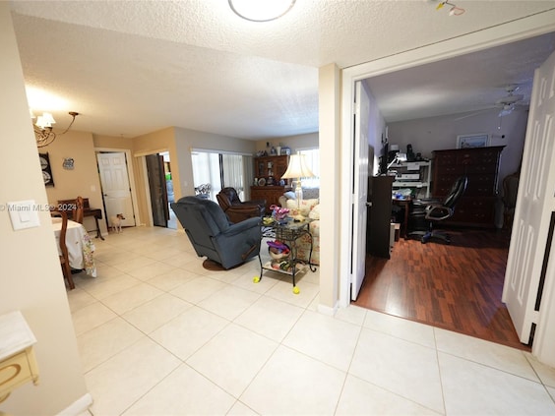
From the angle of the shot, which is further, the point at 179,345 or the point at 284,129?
the point at 284,129

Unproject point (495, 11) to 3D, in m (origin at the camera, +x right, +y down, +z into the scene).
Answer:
(1.18, -1.08, 1.26)

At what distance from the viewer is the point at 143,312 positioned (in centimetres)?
202

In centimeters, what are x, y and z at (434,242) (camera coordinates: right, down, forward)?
(263, 58, 382)

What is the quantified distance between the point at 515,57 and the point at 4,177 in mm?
4121

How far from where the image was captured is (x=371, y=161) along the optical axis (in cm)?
321

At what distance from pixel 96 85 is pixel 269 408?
3.31m

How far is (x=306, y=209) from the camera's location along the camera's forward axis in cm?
295

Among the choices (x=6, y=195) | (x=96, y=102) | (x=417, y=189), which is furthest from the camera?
(x=417, y=189)

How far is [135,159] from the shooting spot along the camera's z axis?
5.29 metres

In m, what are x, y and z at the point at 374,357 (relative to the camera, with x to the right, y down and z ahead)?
(0.66, 1.04, 1.55)

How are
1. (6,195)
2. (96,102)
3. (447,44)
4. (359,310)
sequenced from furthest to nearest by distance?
1. (96,102)
2. (359,310)
3. (447,44)
4. (6,195)

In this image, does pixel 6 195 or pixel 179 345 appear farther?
pixel 179 345

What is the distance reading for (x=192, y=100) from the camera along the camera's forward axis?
2942 millimetres

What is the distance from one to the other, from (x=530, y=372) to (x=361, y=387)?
3.52 ft

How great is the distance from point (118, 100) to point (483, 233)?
20.8 ft

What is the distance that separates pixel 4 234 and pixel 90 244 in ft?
6.90

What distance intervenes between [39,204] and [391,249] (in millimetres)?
3933

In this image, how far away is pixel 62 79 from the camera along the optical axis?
2071mm

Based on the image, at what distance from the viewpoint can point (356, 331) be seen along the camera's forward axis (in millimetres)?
1786

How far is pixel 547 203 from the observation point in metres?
1.47

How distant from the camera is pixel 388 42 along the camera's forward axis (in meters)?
1.48

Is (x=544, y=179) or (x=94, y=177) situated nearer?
(x=544, y=179)
